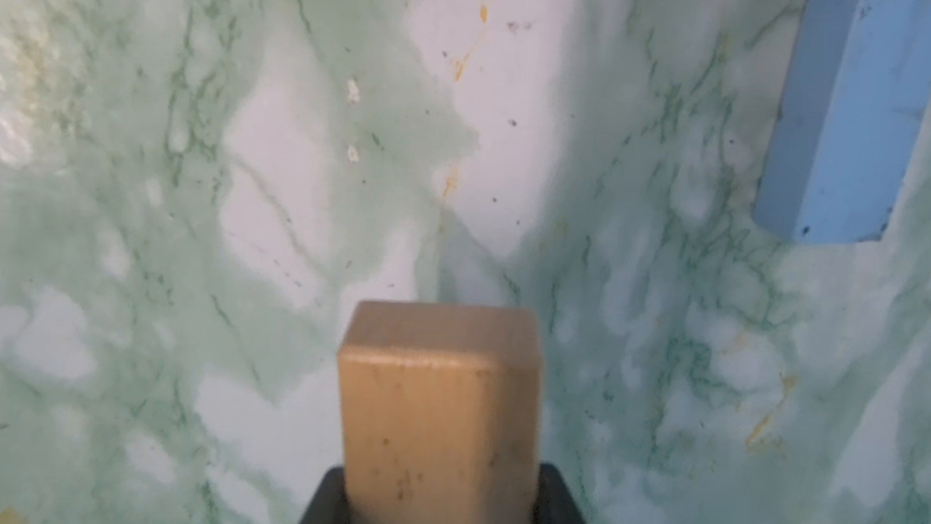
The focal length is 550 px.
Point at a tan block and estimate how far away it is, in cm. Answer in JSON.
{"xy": [440, 369], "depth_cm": 7.4}
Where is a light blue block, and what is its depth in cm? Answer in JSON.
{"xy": [878, 23], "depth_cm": 12.4}
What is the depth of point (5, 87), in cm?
10.6
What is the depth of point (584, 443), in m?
0.17
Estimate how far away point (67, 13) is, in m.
0.10
